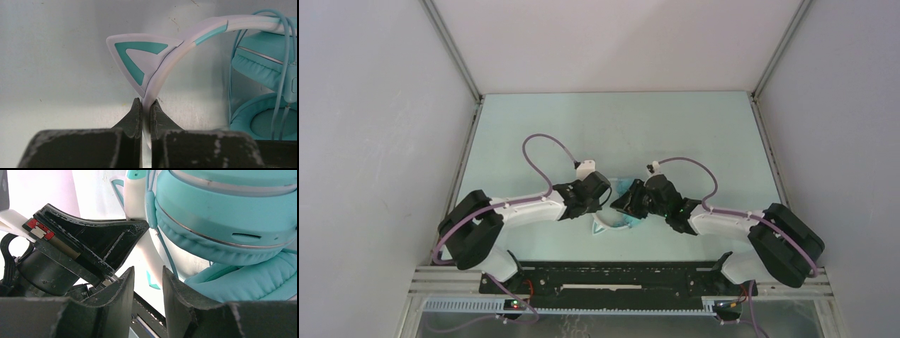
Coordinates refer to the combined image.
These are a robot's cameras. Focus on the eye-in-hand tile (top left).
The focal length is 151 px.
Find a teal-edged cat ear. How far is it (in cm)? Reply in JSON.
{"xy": [138, 57], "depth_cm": 11.1}
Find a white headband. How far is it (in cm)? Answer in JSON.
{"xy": [164, 66], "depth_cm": 11.1}
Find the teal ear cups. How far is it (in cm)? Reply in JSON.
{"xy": [262, 59], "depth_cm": 11.5}
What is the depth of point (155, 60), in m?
0.111
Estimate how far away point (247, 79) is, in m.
0.186
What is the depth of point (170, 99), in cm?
18.0
